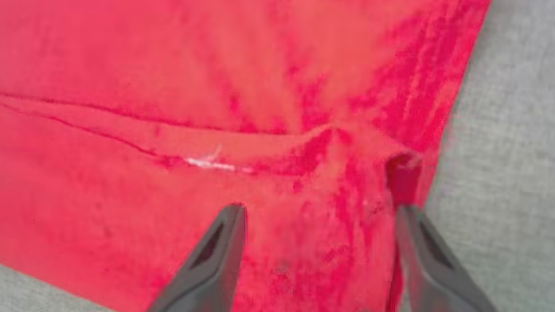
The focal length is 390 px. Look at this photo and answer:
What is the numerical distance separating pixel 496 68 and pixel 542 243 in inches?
2.54

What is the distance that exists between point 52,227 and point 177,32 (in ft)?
0.330

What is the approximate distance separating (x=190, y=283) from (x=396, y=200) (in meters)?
0.081

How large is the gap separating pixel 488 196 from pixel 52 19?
20.5cm

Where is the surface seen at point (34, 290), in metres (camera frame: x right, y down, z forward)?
(-0.108, 0.060, 0.177)

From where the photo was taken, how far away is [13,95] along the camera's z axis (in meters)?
0.196

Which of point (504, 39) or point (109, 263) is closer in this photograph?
point (504, 39)

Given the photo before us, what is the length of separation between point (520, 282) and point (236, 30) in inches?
5.62

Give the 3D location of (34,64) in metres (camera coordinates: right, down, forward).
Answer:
(-0.112, -0.042, 0.195)

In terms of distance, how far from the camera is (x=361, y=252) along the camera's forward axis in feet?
0.434

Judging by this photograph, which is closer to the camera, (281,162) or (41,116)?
(281,162)

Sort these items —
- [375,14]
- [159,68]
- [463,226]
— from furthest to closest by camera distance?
[159,68] → [375,14] → [463,226]

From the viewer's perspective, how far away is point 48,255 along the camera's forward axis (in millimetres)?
176

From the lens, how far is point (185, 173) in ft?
0.510

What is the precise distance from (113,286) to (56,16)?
127mm

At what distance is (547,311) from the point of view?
116 millimetres

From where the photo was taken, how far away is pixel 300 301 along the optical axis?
138mm

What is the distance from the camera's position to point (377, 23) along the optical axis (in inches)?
5.82

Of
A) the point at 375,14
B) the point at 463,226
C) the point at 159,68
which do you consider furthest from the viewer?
the point at 159,68

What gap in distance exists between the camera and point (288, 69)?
156 millimetres

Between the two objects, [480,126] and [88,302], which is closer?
[480,126]

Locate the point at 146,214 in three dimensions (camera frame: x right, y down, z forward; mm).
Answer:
(-52, 24, 160)

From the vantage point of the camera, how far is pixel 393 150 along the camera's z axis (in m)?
0.132
